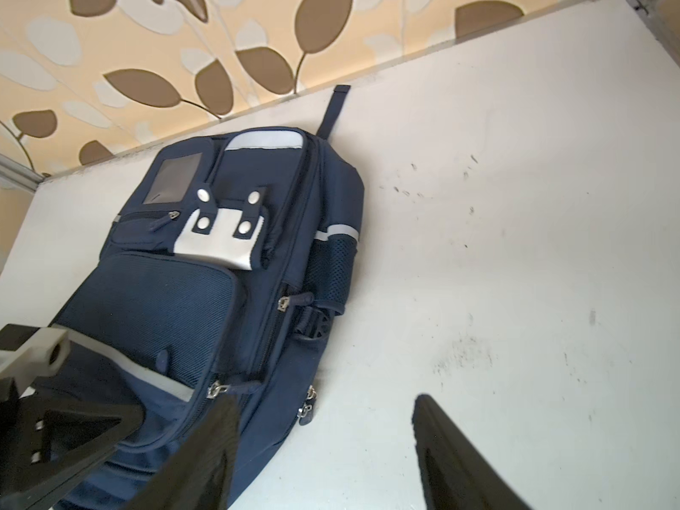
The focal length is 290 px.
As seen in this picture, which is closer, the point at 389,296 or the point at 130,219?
the point at 389,296

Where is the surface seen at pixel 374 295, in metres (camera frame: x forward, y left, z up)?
(0.329, -0.039, -0.042)

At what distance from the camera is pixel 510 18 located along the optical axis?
436 millimetres

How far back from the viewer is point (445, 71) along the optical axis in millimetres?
419

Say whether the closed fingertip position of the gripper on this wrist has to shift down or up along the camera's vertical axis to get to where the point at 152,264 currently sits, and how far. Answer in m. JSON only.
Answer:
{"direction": "up", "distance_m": 0.039}

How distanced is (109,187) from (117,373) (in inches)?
17.52

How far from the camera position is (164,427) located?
23.1cm

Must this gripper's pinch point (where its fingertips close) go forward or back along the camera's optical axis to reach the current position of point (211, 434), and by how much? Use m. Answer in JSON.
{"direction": "back", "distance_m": 0.020}

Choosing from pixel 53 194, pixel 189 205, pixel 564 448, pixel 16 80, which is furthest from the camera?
pixel 53 194

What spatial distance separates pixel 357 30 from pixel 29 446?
22.51 inches

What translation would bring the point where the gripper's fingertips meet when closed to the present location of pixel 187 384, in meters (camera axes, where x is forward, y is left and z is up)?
(0.146, 0.126, -0.056)

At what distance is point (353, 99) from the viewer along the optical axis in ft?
1.46

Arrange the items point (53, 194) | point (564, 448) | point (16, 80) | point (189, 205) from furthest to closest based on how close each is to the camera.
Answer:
point (53, 194) → point (16, 80) → point (189, 205) → point (564, 448)

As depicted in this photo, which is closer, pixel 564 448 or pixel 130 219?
pixel 564 448

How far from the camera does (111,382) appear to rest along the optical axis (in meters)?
0.26

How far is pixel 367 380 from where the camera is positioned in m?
0.30

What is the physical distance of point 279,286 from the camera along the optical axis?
0.920 ft

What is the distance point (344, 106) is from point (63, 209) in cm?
60.6

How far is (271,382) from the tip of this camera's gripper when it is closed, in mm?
189

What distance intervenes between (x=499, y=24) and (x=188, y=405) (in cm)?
60.4

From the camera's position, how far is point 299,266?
29.4 cm

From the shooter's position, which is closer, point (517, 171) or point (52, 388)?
point (52, 388)

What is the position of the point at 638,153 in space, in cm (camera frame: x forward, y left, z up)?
(31.5, -31.1, 10.0)

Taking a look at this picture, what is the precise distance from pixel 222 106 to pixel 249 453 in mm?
521

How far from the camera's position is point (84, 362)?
0.896 ft

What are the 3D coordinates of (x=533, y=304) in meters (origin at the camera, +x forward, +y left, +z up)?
(0.288, -0.185, -0.045)

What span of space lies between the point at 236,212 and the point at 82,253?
0.40 m
